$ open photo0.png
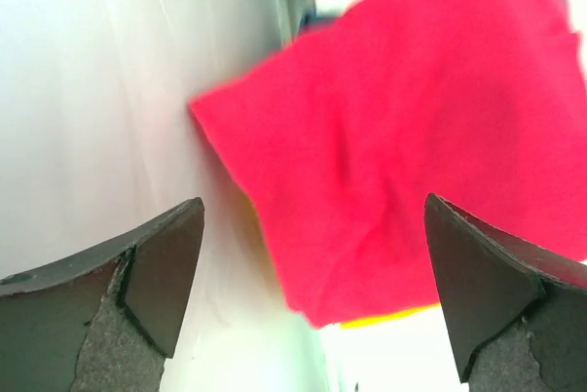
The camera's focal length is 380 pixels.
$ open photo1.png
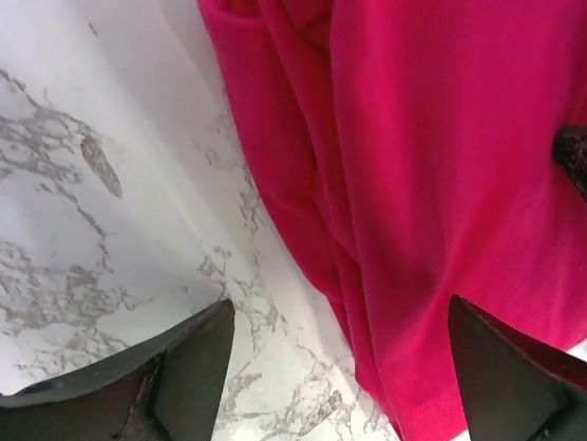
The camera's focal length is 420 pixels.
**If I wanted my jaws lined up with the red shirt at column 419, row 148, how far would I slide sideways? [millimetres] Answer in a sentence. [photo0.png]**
The left/right displacement of the red shirt at column 419, row 148 relative to the tool tip is 69 mm to the right.

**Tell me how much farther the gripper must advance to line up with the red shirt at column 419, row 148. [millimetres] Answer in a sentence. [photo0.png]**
Ignoring sideways offset, the red shirt at column 419, row 148 is ahead of the fingertips along the gripper's axis by 85 mm.

